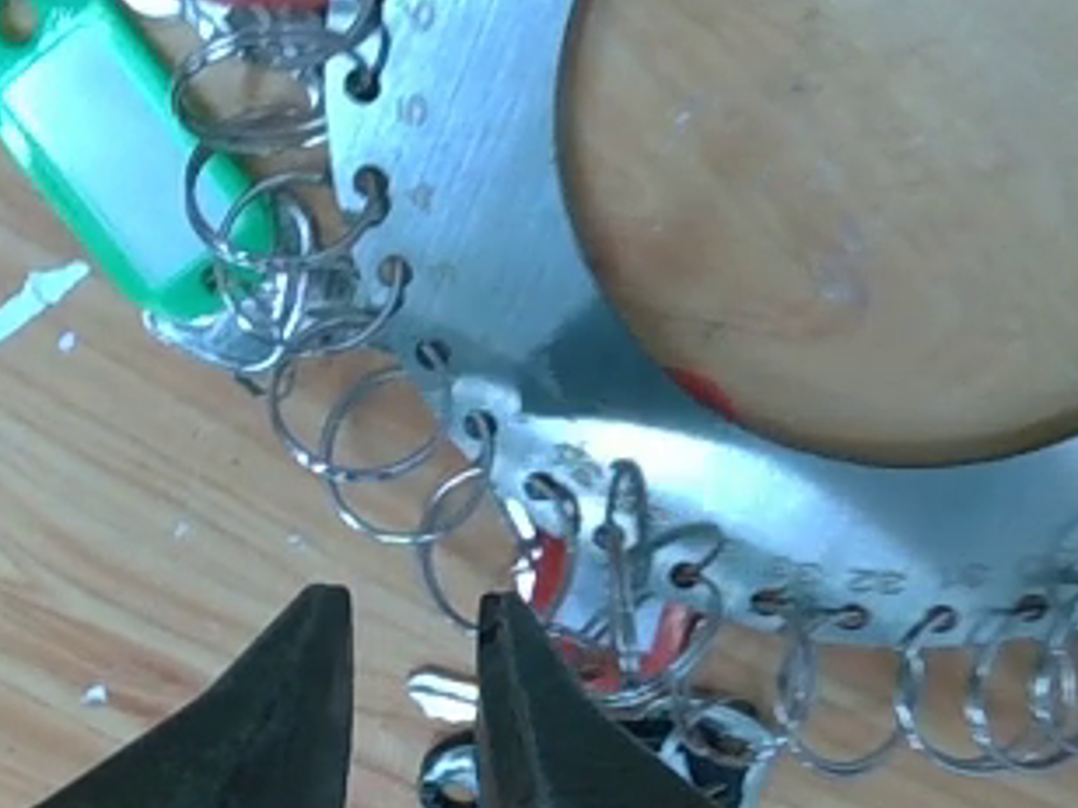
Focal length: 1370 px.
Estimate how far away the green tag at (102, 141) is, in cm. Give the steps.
Physical size ≈ 2.1 cm
Edges: (41, 190), (171, 88)
Size in pixels = sqrt((171 - 41)^2 + (190 - 88)^2) = 165 px
Depth = focal length * physical size / size in pixels = 1370 * 2.1 / 165 = 17.4 cm
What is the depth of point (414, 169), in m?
0.17
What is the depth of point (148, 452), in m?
0.19
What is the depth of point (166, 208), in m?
0.17
